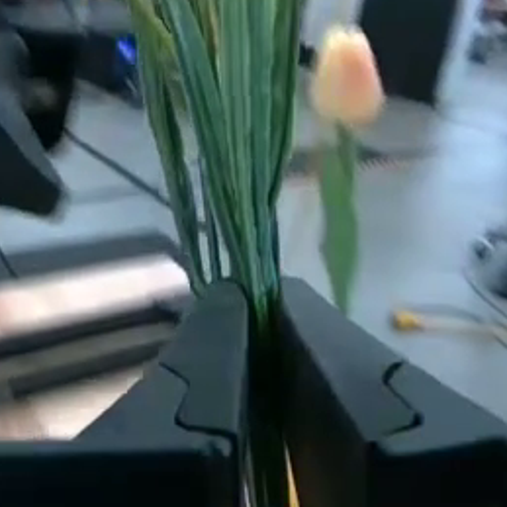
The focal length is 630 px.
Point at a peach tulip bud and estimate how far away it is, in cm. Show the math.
Pixel: (349, 98)
Edges: (348, 30), (348, 126)
Size in pixels = 126 - 30 = 96 px
Physical size ~ 4.5 cm
Distance from the camera = focal length * physical size / size in pixels = 630 * 4.5 / 96 = 29.5 cm
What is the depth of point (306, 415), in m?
0.081
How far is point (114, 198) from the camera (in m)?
3.207
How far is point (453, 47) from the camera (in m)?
5.606
